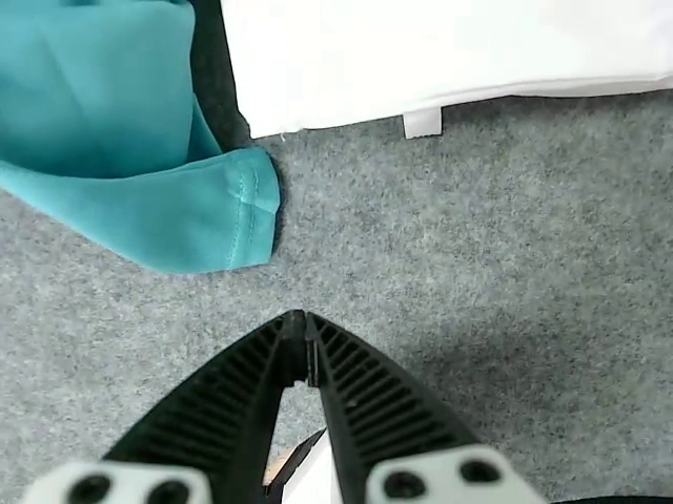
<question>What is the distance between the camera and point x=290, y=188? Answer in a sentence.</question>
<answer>The z-distance from the camera to point x=290, y=188 is 193 millimetres.</answer>
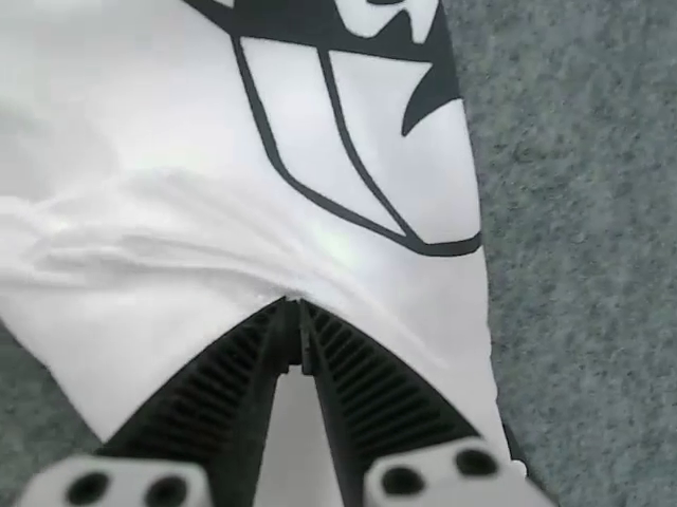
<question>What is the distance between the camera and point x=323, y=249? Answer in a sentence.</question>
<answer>The z-distance from the camera to point x=323, y=249 is 133 millimetres.</answer>
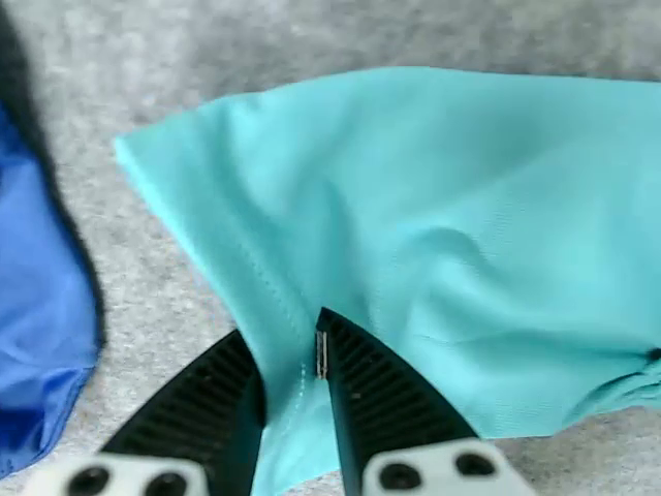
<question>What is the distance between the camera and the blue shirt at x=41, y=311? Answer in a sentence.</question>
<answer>The z-distance from the camera to the blue shirt at x=41, y=311 is 153 millimetres.</answer>
